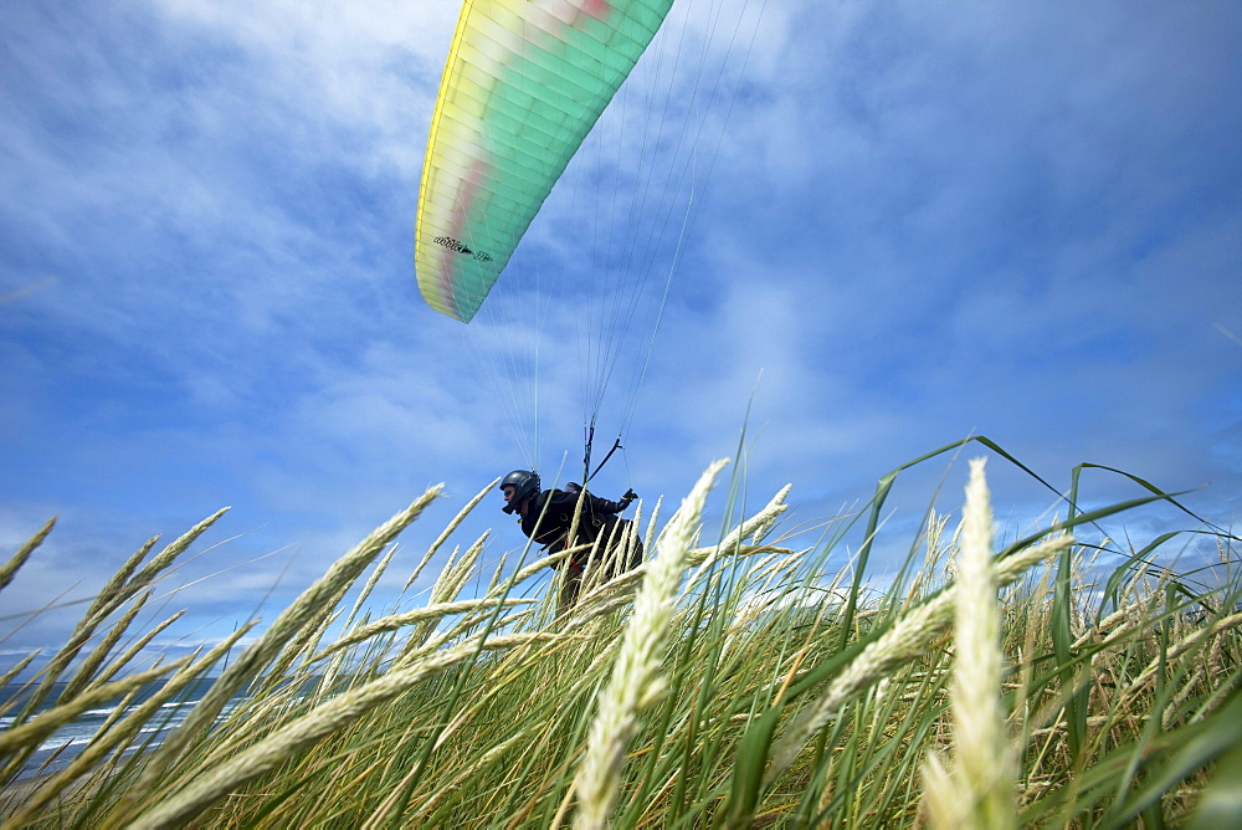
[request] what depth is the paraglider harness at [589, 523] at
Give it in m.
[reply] 4.5
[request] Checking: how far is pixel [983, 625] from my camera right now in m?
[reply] 0.9
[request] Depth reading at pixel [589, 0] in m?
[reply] 4.8
